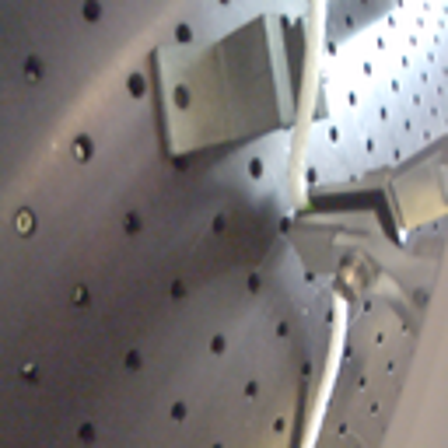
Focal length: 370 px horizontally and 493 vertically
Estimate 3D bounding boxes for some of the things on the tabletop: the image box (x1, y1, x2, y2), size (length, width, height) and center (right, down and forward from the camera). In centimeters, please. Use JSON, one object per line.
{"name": "metal angle bracket", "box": [150, 14, 304, 158], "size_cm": [4.8, 3.0, 2.9], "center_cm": [0.4, -3.6, 12.3]}

